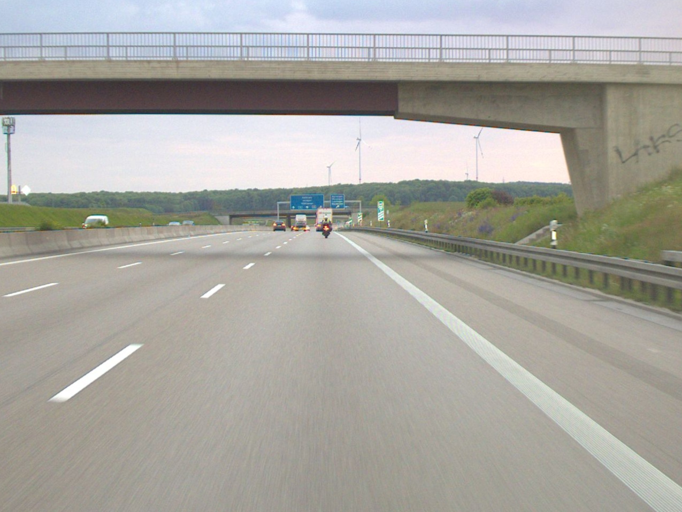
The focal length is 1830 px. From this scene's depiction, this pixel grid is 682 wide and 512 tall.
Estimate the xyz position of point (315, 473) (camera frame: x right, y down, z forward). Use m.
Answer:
(-0.15, 1.27, 10.74)

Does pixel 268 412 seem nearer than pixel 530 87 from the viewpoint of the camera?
Yes

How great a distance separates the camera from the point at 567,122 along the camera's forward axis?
67.6 m

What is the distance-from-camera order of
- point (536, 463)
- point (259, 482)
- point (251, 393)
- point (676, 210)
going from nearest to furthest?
point (259, 482) < point (536, 463) < point (251, 393) < point (676, 210)

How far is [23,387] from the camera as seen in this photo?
15716mm

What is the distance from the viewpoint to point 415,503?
971 cm

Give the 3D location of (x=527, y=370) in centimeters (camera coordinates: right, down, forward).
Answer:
(182, 111, 1790)

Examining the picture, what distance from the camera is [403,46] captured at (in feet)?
239

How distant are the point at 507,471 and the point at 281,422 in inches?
110

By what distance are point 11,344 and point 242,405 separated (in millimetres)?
6827

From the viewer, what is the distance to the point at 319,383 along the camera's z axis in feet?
53.5

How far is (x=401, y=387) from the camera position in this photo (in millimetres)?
15985

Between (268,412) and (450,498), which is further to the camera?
(268,412)

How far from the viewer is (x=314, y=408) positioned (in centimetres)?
1418

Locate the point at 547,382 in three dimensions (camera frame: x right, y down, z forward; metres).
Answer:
(1.87, 1.14, 16.59)

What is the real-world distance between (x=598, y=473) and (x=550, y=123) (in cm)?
5792

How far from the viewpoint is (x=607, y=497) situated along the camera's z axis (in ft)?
32.8

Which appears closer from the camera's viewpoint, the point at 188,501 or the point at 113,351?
the point at 188,501

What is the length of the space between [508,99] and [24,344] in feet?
159

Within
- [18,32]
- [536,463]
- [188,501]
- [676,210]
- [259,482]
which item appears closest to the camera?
[188,501]

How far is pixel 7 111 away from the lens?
70.9m

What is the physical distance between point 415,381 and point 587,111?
52045mm

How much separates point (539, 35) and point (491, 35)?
1712 mm
